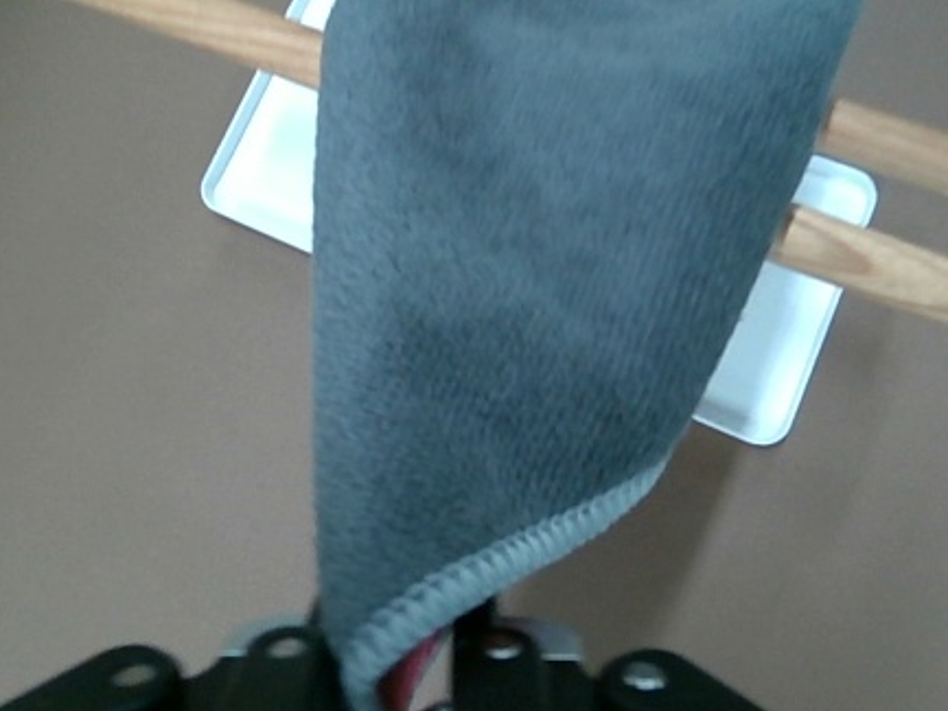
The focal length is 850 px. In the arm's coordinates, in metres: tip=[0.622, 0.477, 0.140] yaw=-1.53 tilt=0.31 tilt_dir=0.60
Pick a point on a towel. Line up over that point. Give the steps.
Towel: at (565, 132)
Going straight down, the gripper lands at: (510, 501)
Error right in the image ≈ 0.032 m
Error up in the image ≈ 0.085 m
Image right, in the arm's axes = (cos(yaw), sin(yaw)) = (cos(-1.53), sin(-1.53)) = (0.041, -0.999)
Image up, in the arm's axes = (-sin(yaw), cos(yaw)) = (0.999, 0.041)
Move = error right × image right + error up × image up = 0.032 × (0.041, -0.999) + 0.085 × (0.999, 0.041) = (0.086, -0.028) m
Target = tip + move = (0.622, 0.477) + (0.086, -0.028) = (0.708, 0.449) m
Distance to move = √(0.086² + (-0.028)²) = 0.090 m
Lined up before the move (within 0.02 m)? 0.090 ≥ 0.02, so no
